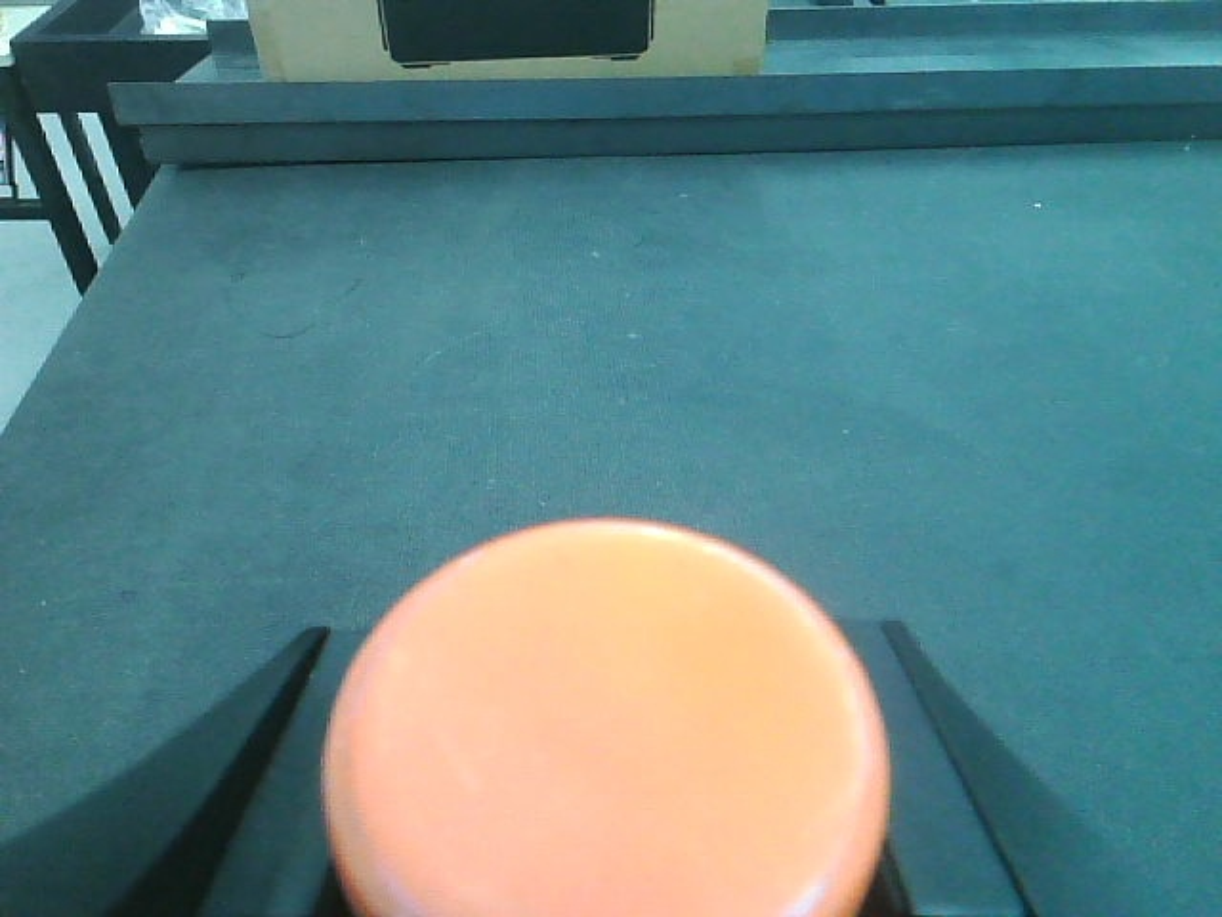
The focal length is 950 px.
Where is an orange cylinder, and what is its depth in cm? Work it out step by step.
Location: (604, 721)
Edges: (333, 718), (881, 718)
Apparent size = 881 − 333 = 548 px
Actual size ≈ 4.9 cm
Distance = focal length × actual size ÷ apparent size = 950 × 4.9 ÷ 548 = 8.5 cm
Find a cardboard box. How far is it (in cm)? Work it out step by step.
Location: (312, 39)
Edges: (256, 41), (764, 41)
Apparent size = 764 − 256 = 508 px
Actual size ≈ 45.5 cm
Distance = focal length × actual size ÷ apparent size = 950 × 45.5 ÷ 508 = 85.1 cm
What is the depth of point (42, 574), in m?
0.53
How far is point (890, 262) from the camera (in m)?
0.77
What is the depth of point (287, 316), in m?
0.71
